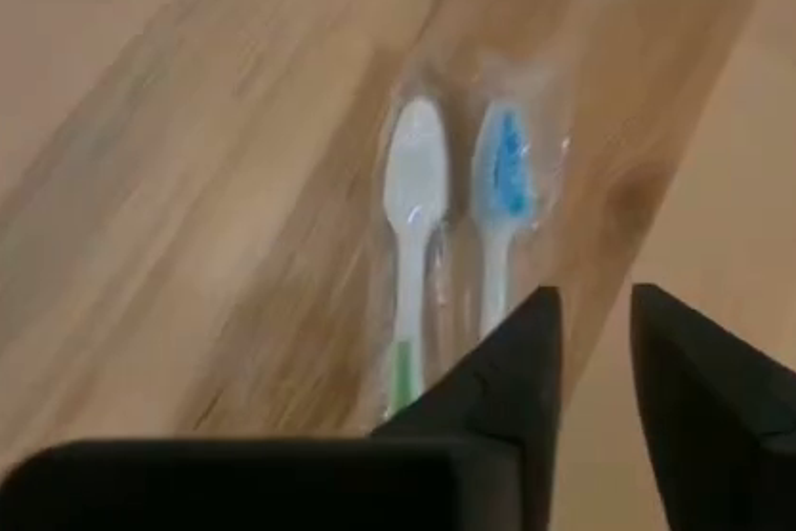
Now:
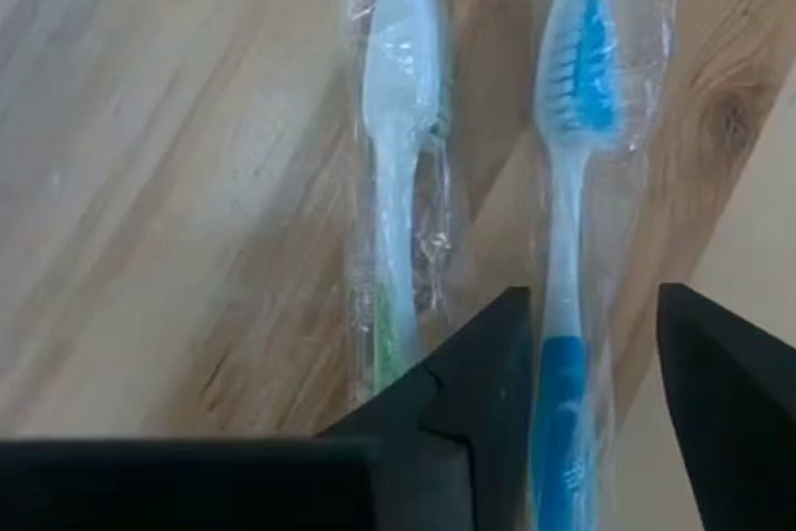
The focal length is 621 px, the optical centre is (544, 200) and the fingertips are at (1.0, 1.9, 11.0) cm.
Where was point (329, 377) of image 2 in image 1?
[301, 414]
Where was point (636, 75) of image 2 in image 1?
[541, 172]
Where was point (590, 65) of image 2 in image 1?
[508, 165]
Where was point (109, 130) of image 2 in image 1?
[130, 221]
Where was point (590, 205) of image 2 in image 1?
[512, 274]
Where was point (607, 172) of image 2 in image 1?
[523, 248]
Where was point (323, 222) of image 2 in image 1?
[300, 288]
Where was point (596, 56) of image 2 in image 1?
[512, 158]
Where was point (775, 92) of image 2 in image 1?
[666, 185]
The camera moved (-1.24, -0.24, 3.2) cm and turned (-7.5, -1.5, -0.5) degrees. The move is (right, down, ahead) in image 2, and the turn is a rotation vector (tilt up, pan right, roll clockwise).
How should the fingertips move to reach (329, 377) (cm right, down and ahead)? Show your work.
Match in image 1: (301, 414)
Lens distortion: small
Without the rotation = (301, 414) rotated by (7.5, 1.5, 0.5) degrees = (326, 323)
Disparity in y = 323 - 377 = -54 px
Pixels from centre = 323 - 200 = 123 px
Depth = (focal length · move down - pixels from centre · move ahead) / disparity = (621 · (-0.24) - 123 · 3.2) / (-54) = (-149.04 - 393.6) / (-54) = -542.64 / (-54) = 10.0 cm
Right of the camera = (x - centre x) · depth / focal length = (329 - 544) · 10.0 / 621 = -3.5 cm
Down from the camera = (y - centre y) · depth / focal length = (377 - 200) · 10.0 / 621 = 2.9 cm
From the fingertips = (right, down, depth) - fingertips = (-3.5, 2.9, 10.0) - (1.0, 1.9, 11.0) = (-4.5, 1.0, -1.0) cm
Between the fingers? maybe
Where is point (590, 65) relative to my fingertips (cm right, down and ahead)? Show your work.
Match in image 1: (508, 165)
Lens distortion: small
Without the rotation = (508, 165) rotated by (7.5, 1.5, 0.5) degrees = (525, 82)
Disparity in x = 525 - 590 = -65 px
Pixels from centre = 525 - 544 = -19 px
Depth = (focal length · move right - pixels from centre · move ahead) / disparity = (621 · (-1.24) - (-19) · 3.2) / (-65) = (-770.04 - (-60.8)) / (-65) = -709.24 / (-65) = 10.9 cm
Right of the camera = (x - centre x) · depth / focal length = (590 - 544) · 10.9 / 621 = 0.8 cm
Down from the camera = (y - centre y) · depth / focal length = (65 - 200) · 10.9 / 621 = -2.4 cm
From the fingertips = (right, down, depth) - fingertips = (0.8, -2.4, 10.9) - (1.0, 1.9, 11.0) = (-0.2, -4.3, -0.1) cm
Between the fingers? no
